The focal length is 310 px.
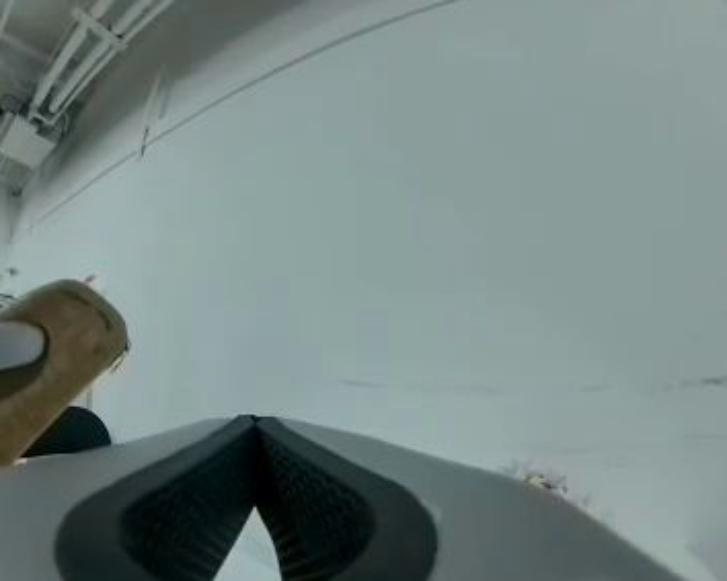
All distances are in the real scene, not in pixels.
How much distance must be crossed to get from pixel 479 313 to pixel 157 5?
1850mm

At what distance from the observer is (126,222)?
3.792 feet

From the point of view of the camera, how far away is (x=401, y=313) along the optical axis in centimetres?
66.8

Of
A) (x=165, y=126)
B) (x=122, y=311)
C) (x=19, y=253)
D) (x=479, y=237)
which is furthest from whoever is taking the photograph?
(x=19, y=253)

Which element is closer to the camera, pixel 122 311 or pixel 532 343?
pixel 532 343

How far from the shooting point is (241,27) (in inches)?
47.08

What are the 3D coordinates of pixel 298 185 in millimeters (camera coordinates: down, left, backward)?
(-292, 169, -823)

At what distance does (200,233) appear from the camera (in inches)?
36.73

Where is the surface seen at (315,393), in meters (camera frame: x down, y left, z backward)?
(0.235, 0.101, -0.693)

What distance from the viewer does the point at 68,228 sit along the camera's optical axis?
150.6 cm

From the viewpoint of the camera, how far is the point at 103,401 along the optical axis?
0.962m

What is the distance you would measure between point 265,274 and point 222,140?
60.1 cm

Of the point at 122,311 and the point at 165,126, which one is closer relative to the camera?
the point at 122,311

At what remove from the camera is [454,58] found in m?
0.722

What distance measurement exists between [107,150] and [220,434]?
2.365 meters

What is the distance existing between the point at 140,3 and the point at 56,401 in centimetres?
182.5

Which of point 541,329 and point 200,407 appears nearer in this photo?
point 541,329

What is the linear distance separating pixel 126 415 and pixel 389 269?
3.530 feet

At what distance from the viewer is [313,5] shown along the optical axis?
1.027 m

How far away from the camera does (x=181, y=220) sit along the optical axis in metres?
0.987

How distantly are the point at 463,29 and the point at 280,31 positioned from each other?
0.817 metres

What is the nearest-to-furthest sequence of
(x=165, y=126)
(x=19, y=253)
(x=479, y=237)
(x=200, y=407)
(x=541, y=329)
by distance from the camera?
(x=541, y=329)
(x=479, y=237)
(x=200, y=407)
(x=165, y=126)
(x=19, y=253)

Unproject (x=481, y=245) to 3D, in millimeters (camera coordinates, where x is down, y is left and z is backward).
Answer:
(-87, -237, -638)
